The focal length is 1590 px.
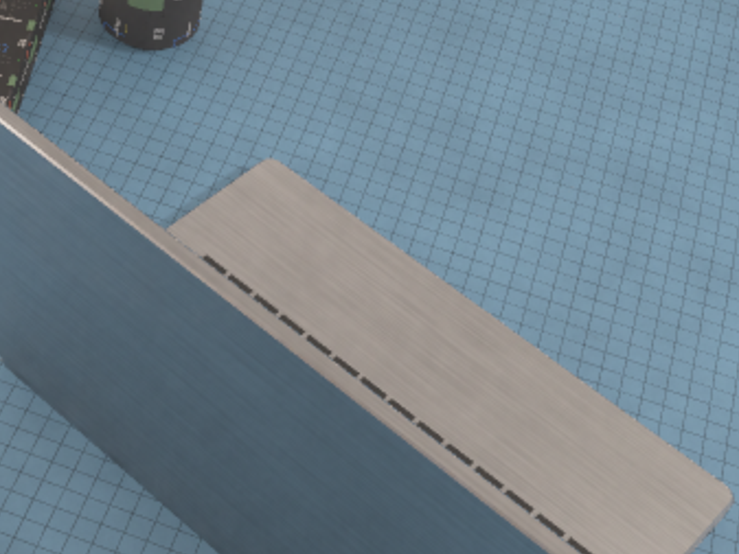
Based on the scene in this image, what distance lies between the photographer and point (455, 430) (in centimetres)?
84.0

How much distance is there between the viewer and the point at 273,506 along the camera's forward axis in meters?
0.697

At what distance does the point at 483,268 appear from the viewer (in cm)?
93.7

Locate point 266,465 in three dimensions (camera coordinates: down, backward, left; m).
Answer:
(0.080, -0.676, 0.043)

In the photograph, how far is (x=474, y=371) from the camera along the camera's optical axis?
0.869 m

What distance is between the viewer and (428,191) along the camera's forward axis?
97.0cm

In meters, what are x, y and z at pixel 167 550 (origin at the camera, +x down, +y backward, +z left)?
(0.133, -0.770, 0.097)

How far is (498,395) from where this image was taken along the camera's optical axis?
0.861 meters

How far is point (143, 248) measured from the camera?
24.85 inches

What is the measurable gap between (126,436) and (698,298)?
366 mm

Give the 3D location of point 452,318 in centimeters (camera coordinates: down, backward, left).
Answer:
(2.3, -89.1, -4.5)

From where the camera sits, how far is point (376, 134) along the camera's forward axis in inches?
39.14

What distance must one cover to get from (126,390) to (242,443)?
7.9cm

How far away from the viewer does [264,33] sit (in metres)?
1.037
